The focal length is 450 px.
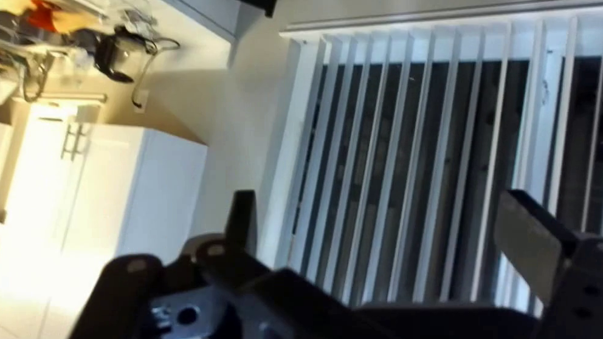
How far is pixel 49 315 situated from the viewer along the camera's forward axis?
1.83 meters

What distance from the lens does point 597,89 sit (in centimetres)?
137.7

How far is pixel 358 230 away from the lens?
5.265 ft

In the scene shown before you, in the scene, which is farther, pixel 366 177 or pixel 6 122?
pixel 6 122

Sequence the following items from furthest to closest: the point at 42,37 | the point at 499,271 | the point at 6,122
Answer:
the point at 6,122, the point at 42,37, the point at 499,271

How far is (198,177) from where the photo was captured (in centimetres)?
196.3

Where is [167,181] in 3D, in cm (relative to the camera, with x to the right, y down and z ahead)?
(-55.5, 4.9, 183.7)

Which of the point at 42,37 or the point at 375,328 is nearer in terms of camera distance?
the point at 375,328

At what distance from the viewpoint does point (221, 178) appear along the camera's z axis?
1.95m

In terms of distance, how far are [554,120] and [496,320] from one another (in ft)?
4.99

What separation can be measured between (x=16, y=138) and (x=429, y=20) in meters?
2.79

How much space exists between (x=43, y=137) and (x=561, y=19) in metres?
2.20

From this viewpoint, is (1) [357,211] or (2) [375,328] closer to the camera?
(2) [375,328]

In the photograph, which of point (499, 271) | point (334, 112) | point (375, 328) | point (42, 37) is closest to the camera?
point (375, 328)

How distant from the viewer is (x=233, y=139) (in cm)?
197.0

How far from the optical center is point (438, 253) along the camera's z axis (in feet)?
4.76

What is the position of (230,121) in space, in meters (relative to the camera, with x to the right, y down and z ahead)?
(-0.323, -0.219, 2.008)

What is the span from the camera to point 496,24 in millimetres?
1554

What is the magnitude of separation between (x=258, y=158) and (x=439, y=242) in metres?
0.82

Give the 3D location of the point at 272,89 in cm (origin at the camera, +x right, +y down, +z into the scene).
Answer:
(-12.6, -35.1, 193.7)

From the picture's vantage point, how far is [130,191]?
170.9 cm

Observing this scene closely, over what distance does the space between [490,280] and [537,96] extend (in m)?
0.60

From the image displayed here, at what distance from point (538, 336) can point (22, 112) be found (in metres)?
3.58
